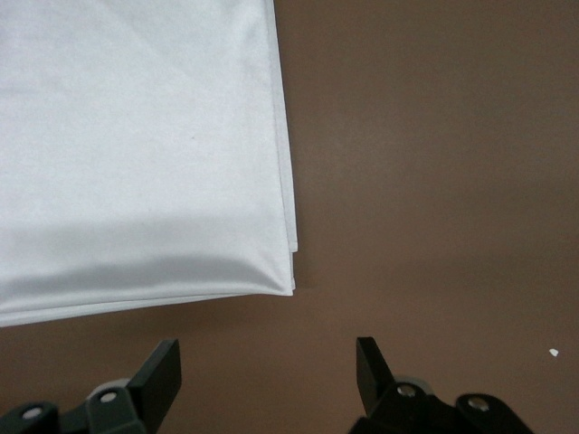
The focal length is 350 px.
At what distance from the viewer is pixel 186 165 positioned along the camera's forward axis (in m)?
0.328

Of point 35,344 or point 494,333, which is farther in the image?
point 494,333

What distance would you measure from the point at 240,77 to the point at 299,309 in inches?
9.14

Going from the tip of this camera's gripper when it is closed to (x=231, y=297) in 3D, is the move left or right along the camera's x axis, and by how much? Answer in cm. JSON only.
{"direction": "left", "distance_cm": 4.9}

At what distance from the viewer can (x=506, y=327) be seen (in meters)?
0.374

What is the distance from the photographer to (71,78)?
0.315m

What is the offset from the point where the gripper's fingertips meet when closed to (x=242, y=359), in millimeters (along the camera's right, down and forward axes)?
(-38, 82, 187)

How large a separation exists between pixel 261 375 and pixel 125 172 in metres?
0.240

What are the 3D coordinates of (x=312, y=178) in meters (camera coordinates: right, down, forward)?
(0.021, -0.039, 0.345)

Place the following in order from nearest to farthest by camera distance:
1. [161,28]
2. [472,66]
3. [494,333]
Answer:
[161,28] → [472,66] → [494,333]

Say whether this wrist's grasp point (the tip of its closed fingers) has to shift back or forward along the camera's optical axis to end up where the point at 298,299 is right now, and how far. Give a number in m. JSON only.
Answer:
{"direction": "forward", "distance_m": 0.188}

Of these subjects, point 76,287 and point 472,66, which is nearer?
point 76,287

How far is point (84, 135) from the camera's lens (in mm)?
320

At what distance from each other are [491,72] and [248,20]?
248mm

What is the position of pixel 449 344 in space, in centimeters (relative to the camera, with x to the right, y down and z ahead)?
(16.8, 13.4, 37.0)

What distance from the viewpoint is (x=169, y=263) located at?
1.077 ft

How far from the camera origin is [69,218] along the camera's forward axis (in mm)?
322

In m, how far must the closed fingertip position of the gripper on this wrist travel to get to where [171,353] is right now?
0.044

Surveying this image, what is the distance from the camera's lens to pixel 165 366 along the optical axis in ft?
0.437

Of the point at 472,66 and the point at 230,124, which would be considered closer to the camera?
the point at 230,124

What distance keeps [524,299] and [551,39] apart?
0.893 feet

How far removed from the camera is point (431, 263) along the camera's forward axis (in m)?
0.362

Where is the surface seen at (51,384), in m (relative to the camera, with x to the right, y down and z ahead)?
(-0.233, 0.161, 0.336)

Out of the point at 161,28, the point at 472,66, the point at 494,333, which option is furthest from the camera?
the point at 494,333

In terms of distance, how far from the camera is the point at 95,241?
0.324 m

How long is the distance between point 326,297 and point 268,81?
21.8 centimetres

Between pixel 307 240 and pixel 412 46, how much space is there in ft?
0.716
